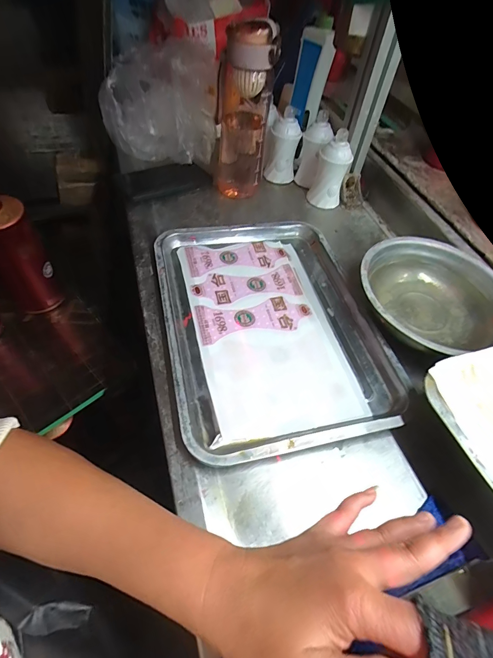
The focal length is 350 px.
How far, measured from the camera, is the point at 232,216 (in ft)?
1.967

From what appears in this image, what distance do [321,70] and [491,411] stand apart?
710 millimetres

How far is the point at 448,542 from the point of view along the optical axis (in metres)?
0.223

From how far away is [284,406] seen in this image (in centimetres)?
37.8

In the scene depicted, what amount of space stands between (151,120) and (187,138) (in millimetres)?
72

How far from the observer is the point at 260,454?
325mm

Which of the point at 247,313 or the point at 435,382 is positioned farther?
the point at 247,313

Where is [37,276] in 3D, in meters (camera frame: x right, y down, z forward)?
(-0.337, -0.084, 0.561)

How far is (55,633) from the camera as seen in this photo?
0.280 m

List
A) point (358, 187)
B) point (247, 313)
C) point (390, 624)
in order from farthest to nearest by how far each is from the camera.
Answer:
1. point (358, 187)
2. point (247, 313)
3. point (390, 624)

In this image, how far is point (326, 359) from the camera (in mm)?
422

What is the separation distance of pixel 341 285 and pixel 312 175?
255mm

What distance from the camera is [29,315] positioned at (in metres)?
0.599

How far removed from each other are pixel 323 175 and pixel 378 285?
0.224 meters

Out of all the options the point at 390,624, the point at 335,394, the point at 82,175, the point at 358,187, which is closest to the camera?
the point at 390,624

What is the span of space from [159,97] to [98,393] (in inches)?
20.49

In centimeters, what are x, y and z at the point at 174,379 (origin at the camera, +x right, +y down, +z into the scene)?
(-7.4, 5.3, 36.2)

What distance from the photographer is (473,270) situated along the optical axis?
479 mm

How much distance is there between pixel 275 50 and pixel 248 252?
26.8 centimetres

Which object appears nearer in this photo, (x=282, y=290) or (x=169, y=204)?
(x=282, y=290)

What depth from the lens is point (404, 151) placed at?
0.744 m

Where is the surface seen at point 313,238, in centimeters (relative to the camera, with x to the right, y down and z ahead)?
(10.4, -14.1, 54.0)

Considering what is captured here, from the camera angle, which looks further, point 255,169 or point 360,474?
point 255,169
